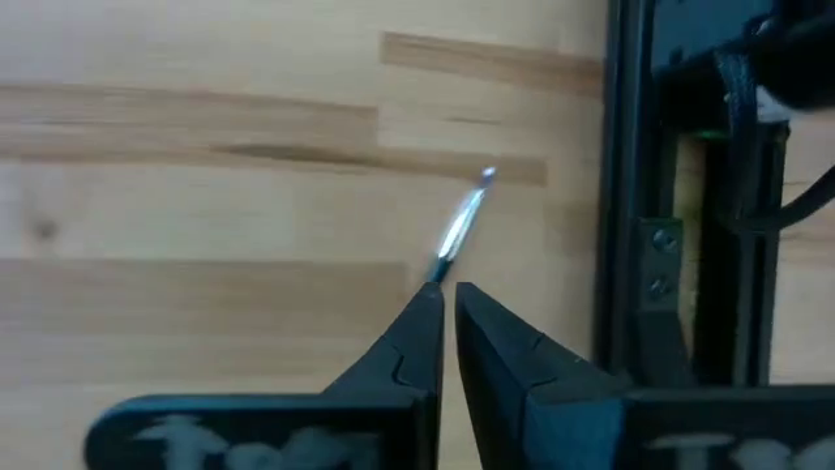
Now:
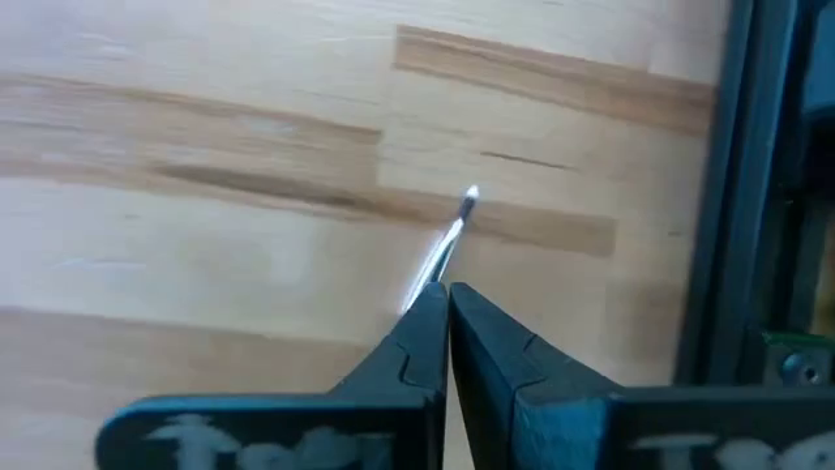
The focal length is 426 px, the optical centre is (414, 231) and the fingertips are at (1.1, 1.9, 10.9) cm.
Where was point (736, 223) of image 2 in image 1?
[622, 153]
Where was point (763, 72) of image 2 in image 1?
[630, 49]
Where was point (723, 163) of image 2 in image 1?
[612, 114]
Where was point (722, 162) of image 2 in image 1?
[611, 113]
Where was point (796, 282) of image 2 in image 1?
[660, 186]
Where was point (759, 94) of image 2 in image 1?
[628, 64]
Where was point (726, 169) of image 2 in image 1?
[614, 118]
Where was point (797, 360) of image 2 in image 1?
[662, 233]
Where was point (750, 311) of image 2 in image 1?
[633, 208]
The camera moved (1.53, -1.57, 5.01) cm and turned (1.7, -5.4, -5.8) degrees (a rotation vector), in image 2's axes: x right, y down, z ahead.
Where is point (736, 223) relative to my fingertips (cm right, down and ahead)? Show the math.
Same point in image 1: (622, 153)
Lens distortion: small
With the camera's turn undone = (622, 153) rotated by (-1.7, 5.4, 5.8) degrees = (680, 187)
Parallax in x = 680 − 736 = -56 px
Pixels from centre = 680 − 414 = 266 px
Depth = (focal length × move right − pixels from centre × move ahead) / parallax = (426 × 1.53 − 266 × 5.01) / (-56) = (651.78 − 1332.66) / (-56) = -680.88 / (-56) = 12.2 cm
Right of the camera ≈ 9.4 cm
Down from the camera ≈ -0.2 cm
From the fingertips = (right, down, depth) − fingertips = (9.4, -0.2, 12.2) − (1.1, 1.9, 10.9) = (8.3, -2.1, 1.3) cm
Between the fingers? no
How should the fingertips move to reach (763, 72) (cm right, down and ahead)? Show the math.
Same point in image 1: (630, 49)
Lens distortion: small
With the camera's turn undone = (630, 49) rotated by (-1.7, 5.4, 5.8) degrees = (698, 80)
Parallax in x = 698 − 763 = -65 px
Pixels from centre = 698 − 414 = 284 px
Depth = (focal length × move right − pixels from centre × move ahead) / parallax = (426 × 1.53 − 284 × 5.01) / (-65) = (651.78 − 1422.84) / (-65) = -771.06 / (-65) = 11.9 cm
Right of the camera ≈ 9.9 cm
Down from the camera ≈ -4.5 cm
From the fingertips = (right, down, depth) − fingertips = (9.9, -4.5, 11.9) − (1.1, 1.9, 10.9) = (8.8, -6.4, 1.0) cm
Between the fingers? no
